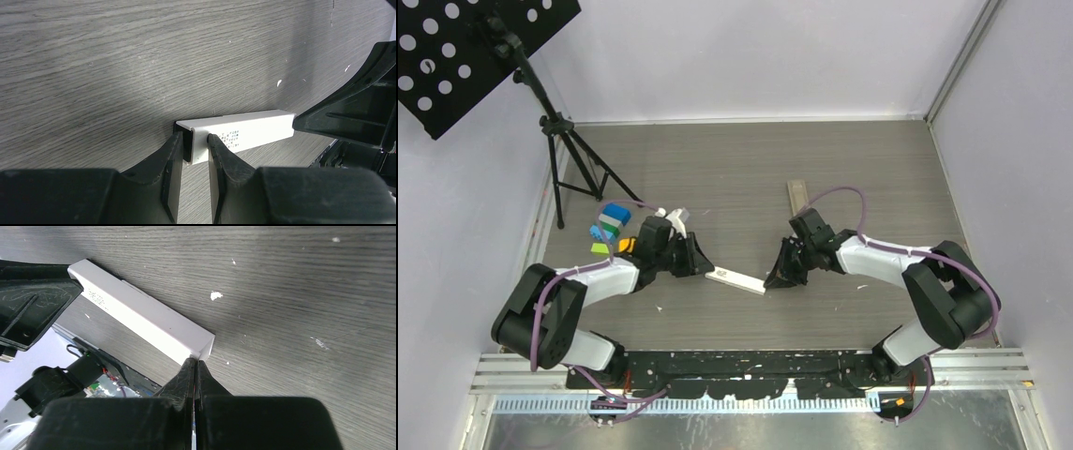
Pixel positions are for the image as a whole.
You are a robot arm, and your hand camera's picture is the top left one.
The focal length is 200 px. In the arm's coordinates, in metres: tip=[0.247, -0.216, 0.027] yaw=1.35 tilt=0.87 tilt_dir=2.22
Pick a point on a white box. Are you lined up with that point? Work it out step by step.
White box: at (247, 128)
Going straight down, the gripper lands at: (193, 137)
Offset right in the image ≈ 0.053 m
Offset up in the image ≈ -0.002 m
Image right, in the arm's axes = (cos(yaw), sin(yaw)) = (cos(1.35), sin(1.35)) = (0.219, 0.976)
Image up, in the arm's axes = (-sin(yaw), cos(yaw)) = (-0.976, 0.219)
Move = offset right × image right + offset up × image up = 0.053 × (0.219, 0.976) + (-0.002) × (-0.976, 0.219) = (0.014, 0.051) m
Goal = tip + move = (0.247, -0.216) + (0.014, 0.051) = (0.261, -0.165) m
Distance to move = √(0.014² + 0.051²) = 0.053 m
Lined up (within 0.02 m)? 0.053 ≥ 0.02, so no
